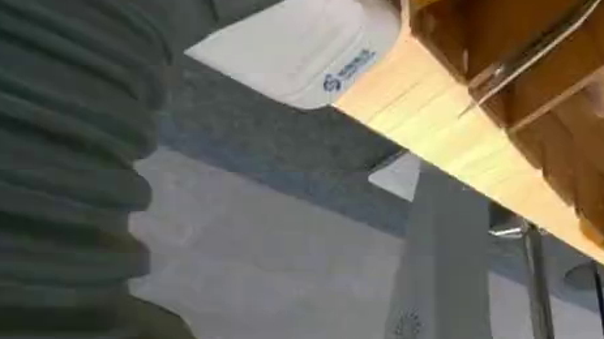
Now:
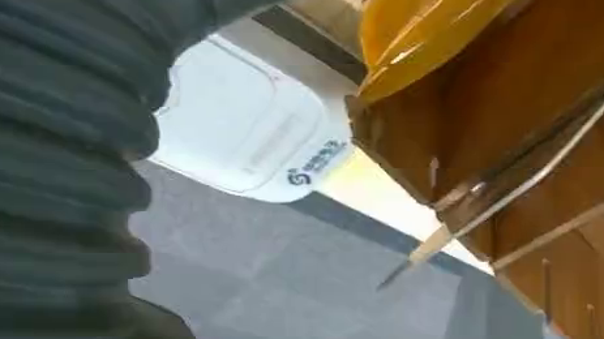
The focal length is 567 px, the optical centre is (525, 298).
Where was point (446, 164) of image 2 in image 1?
[474, 55]
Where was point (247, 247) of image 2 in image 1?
[178, 213]
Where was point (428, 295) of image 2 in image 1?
[373, 256]
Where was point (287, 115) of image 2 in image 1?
[333, 25]
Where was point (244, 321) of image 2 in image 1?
[175, 294]
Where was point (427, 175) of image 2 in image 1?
[461, 62]
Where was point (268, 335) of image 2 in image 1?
[201, 308]
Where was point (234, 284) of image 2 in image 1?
[164, 254]
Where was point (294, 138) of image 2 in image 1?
[335, 46]
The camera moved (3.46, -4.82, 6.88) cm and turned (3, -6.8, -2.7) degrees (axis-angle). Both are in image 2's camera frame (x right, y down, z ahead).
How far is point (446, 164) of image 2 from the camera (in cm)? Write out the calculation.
Same point in image 1: (474, 55)
Lens distortion: small
Without the rotation = (474, 55) rotated by (-3, 6.8, 2.7) degrees = (552, 89)
Shift in x = 552 − 446 = 106 px
Pixels from centre = 552 − 525 = 27 px
Depth = (focal length × move right − pixels from centre × move ahead) ÷ shift = (567 × 3.46 − 27 × 6.88) ÷ 106 = (1961.82 − 185.76) ÷ 106 = 1776.06 ÷ 106 = 16.8 cm
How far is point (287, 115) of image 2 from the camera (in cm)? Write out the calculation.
Same point in image 1: (333, 25)
Lens distortion: small
Without the rotation = (333, 25) rotated by (-3, 6.8, 2.7) degrees = (420, 62)
Shift in x = 420 − 287 = 133 px
Pixels from centre = 420 − 525 = -105 px
Depth = (focal length × move right − pixels from centre × move ahead) ÷ shift = (567 × 3.46 − (-105) × 6.88) ÷ 133 = (1961.82 − (-722.4)) ÷ 133 = 2684.22 ÷ 133 = 20.2 cm
